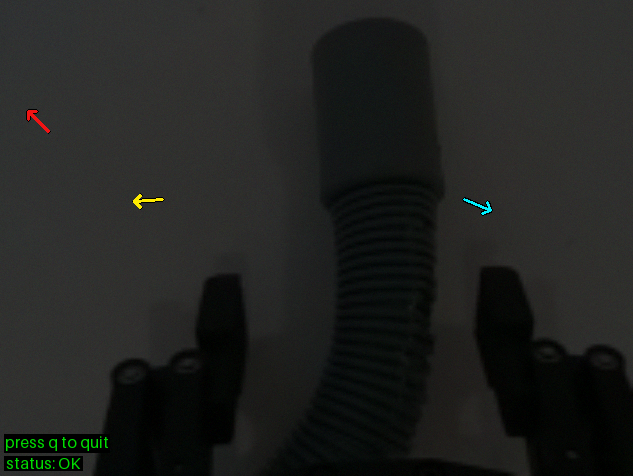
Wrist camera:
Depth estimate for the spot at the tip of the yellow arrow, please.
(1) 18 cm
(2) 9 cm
1
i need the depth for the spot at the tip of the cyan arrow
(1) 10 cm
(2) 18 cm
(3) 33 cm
2
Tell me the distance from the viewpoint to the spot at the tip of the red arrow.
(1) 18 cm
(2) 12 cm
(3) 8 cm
1
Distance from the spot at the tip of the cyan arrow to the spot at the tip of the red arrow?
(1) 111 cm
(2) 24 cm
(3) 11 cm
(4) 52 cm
3
